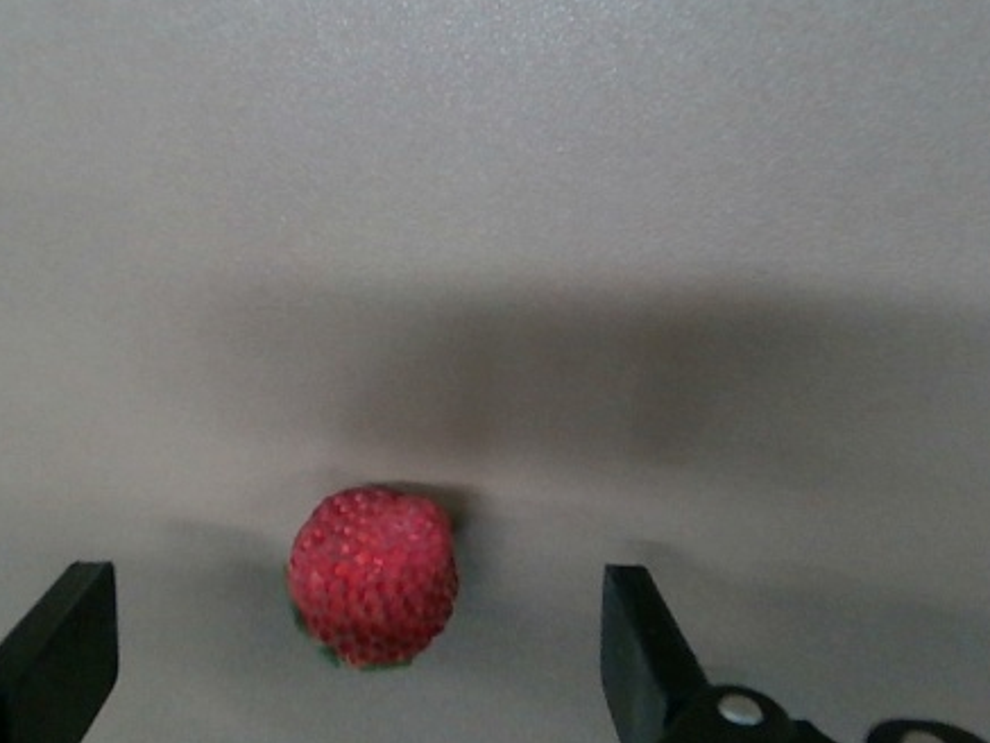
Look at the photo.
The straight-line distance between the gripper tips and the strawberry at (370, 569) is 21 millimetres.
